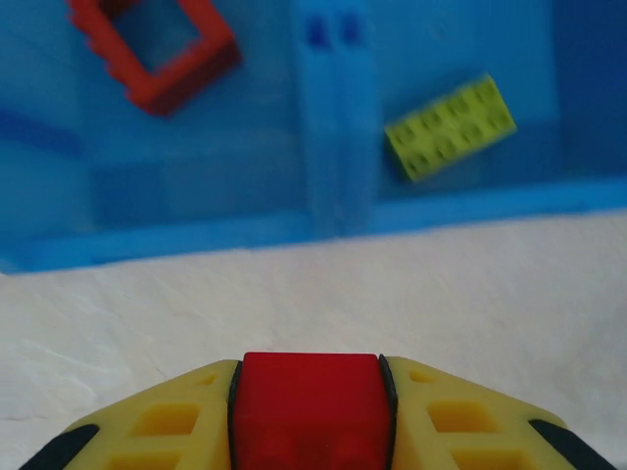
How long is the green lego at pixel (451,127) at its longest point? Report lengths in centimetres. 6.2 centimetres.
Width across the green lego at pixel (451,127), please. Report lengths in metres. Best guess: 0.033 metres.
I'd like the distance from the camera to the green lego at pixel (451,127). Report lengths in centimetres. It's 20.3 centimetres away.
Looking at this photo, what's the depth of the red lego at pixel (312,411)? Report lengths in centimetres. It's 6.7 centimetres away.
